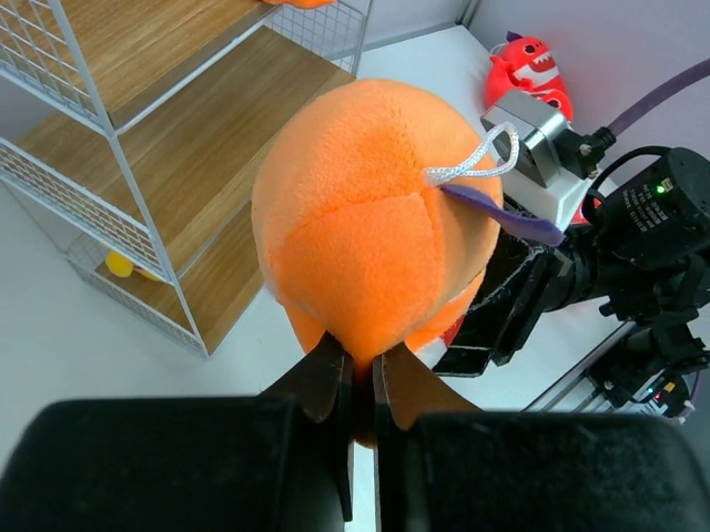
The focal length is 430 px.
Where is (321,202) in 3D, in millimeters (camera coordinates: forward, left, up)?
(109, 10, 16)

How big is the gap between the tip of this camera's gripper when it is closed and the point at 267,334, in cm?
45.8

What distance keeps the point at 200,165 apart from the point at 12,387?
14.31 inches

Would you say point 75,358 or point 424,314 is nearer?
point 424,314

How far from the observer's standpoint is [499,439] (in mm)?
32

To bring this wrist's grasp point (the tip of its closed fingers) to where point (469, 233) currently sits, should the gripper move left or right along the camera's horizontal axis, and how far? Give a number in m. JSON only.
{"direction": "right", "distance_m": 0.029}

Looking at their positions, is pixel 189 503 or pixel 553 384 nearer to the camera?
pixel 189 503

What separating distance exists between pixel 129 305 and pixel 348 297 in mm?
526

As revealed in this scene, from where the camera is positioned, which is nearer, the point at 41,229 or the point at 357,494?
the point at 357,494

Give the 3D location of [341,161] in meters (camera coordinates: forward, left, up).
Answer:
(0.111, 0.005, 0.027)

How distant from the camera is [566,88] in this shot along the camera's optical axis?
89.4 cm

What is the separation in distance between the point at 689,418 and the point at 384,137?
30.97 inches

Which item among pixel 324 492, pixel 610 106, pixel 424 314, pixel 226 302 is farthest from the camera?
pixel 610 106

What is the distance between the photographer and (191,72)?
22.6 centimetres

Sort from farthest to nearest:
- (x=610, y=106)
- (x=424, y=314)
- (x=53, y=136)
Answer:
(x=610, y=106)
(x=53, y=136)
(x=424, y=314)

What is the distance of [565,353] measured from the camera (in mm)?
664

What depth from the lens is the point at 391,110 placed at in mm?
118

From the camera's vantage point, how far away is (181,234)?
354 millimetres

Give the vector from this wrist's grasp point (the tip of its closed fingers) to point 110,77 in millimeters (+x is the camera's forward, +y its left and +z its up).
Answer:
(53, 119, 109)

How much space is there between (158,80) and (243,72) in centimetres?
26.1

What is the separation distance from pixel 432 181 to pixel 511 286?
0.150 m

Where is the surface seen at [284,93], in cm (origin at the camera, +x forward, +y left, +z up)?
(44.1, 7.8, 17.7)

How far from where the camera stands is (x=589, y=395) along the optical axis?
2.101ft

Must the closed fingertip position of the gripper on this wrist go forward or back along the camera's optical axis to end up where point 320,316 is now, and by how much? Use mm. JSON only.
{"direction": "back", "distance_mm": 36}

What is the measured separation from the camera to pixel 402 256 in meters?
0.107

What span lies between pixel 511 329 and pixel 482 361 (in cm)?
2.8

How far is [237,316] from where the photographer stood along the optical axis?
0.576 meters
